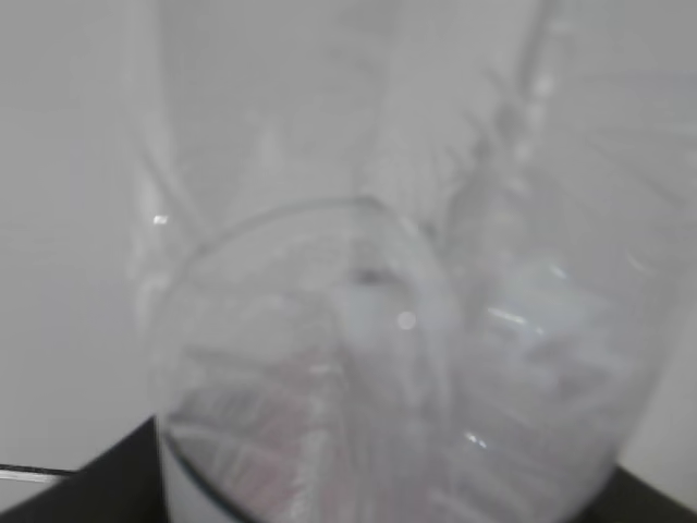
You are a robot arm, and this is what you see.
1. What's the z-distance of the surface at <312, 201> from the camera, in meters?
The distance from the camera to the surface at <312, 201> is 0.274 m.
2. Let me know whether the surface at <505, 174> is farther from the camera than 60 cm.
no
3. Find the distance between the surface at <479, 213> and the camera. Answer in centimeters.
From where the picture was taken, the surface at <479, 213> is about 27.9 cm away.
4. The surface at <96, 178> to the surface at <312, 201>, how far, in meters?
The distance from the surface at <96, 178> to the surface at <312, 201> is 0.101 m.
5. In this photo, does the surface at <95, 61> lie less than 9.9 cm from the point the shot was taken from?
no
